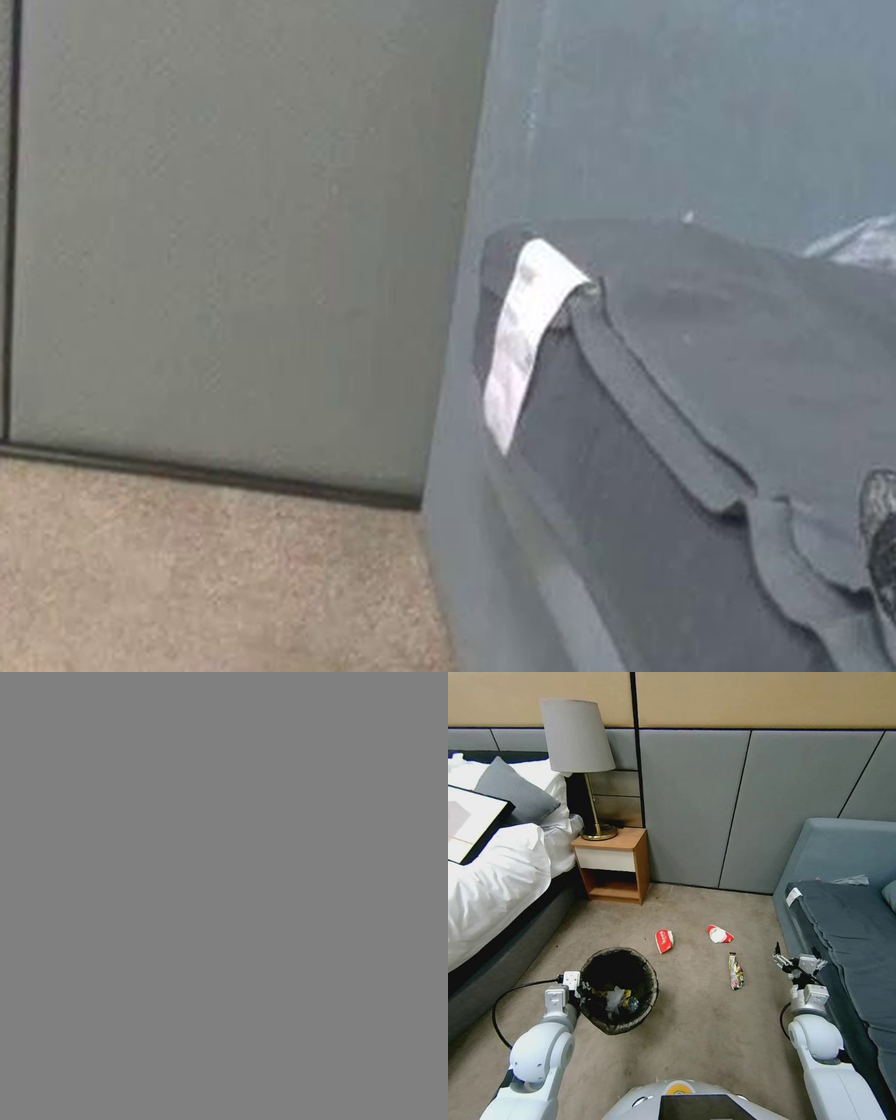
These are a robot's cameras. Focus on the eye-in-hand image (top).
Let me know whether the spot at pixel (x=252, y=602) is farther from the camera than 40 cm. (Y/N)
Y
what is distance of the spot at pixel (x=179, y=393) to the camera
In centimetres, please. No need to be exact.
108
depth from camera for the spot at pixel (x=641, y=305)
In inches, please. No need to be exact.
23
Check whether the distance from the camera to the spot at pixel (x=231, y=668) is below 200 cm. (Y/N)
Y
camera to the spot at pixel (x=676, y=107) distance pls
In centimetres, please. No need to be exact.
84
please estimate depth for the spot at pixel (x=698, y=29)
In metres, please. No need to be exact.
0.82
